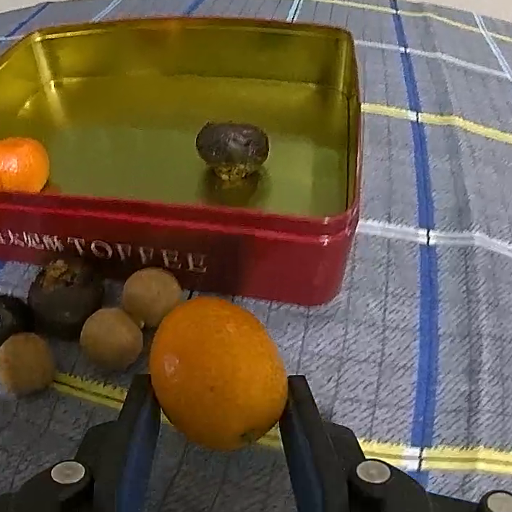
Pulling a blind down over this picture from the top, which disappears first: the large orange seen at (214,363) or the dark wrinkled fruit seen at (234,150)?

the dark wrinkled fruit

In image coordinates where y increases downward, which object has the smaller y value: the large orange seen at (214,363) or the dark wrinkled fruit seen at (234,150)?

the dark wrinkled fruit

